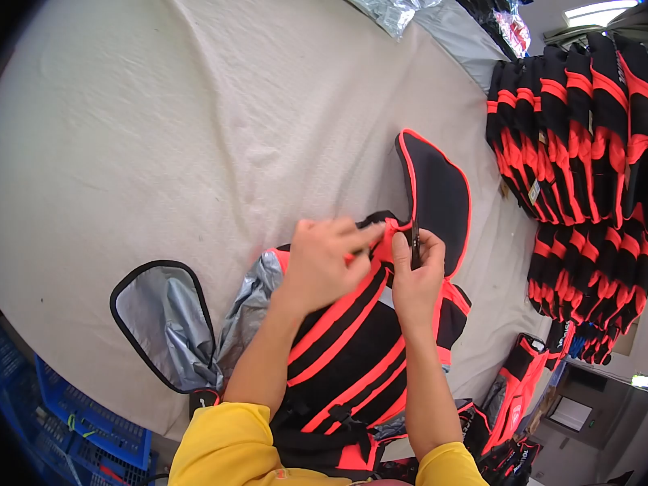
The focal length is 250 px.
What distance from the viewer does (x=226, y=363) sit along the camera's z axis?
1.203 feet

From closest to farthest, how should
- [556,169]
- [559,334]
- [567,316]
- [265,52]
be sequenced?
[265,52] → [556,169] → [567,316] → [559,334]

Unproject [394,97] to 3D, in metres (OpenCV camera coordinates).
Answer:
(0.145, -0.312, 0.450)

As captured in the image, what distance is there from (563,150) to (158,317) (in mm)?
900

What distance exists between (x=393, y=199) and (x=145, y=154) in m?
0.48

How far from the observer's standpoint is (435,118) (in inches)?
19.44

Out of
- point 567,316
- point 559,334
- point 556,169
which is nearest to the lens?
point 556,169

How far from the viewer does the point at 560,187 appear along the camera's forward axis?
44.3cm

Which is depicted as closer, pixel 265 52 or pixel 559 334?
pixel 265 52

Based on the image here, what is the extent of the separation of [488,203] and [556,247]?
0.42 m

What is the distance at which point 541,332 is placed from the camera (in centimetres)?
82.2

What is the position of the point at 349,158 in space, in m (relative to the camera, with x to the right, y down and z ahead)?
(0.045, -0.154, 0.434)

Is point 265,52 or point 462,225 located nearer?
point 265,52

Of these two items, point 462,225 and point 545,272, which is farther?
point 545,272

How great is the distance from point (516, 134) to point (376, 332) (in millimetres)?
639

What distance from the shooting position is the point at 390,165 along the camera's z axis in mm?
462

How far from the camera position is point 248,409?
281 millimetres

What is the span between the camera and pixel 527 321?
28.69 inches

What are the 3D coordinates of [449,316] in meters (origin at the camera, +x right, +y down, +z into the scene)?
(0.281, 0.169, 0.491)

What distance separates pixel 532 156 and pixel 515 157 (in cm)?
5.6

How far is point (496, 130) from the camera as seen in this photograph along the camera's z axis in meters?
0.54

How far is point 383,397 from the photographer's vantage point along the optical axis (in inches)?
15.41

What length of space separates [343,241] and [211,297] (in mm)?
244
